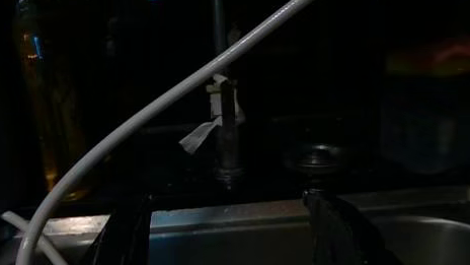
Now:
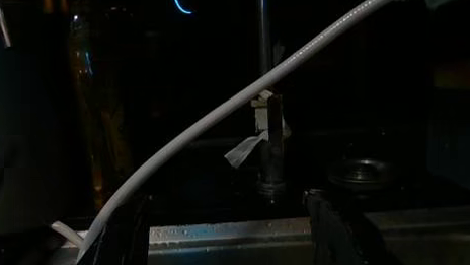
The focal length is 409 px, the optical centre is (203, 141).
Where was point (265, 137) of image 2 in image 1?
[220, 123]
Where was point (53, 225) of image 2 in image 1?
[3, 215]
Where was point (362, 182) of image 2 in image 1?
[316, 166]
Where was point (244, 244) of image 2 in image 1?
[199, 230]
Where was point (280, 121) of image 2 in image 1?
[233, 106]
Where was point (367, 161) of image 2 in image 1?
[322, 147]
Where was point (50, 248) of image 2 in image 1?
[1, 239]
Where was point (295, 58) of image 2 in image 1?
[244, 41]
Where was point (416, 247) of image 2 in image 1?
hidden
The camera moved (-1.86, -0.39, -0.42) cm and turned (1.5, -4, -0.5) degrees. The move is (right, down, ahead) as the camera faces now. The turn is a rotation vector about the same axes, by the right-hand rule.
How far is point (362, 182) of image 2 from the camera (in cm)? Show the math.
Same point in image 1: (316, 166)
Lens distortion: small
Corrected for the turn = (316, 166) rotated by (-1.5, 4, 0.5) degrees = (347, 179)
Disparity in x = 347 - 362 = -15 px
Pixels from centre = 347 - 203 = 144 px
Depth = (focal length * move right - pixels from centre * move ahead) / disparity = (409 * (-1.86) - 144 * (-0.42)) / (-15) = (-760.74 - (-60.48)) / (-15) = -700.26 / (-15) = 46.7 cm
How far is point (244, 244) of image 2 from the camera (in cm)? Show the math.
Same point in image 1: (199, 230)
Lens distortion: small
Corrected for the turn = (199, 230) rotated by (-1.5, 4, 0.5) degrees = (227, 242)
Disparity in x = 227 - 244 = -17 px
Pixels from centre = 227 - 203 = 24 px
Depth = (focal length * move right - pixels from centre * move ahead) / disparity = (409 * (-1.86) - 24 * (-0.42)) / (-17) = (-760.74 - (-10.08)) / (-17) = -750.66 / (-17) = 44.2 cm
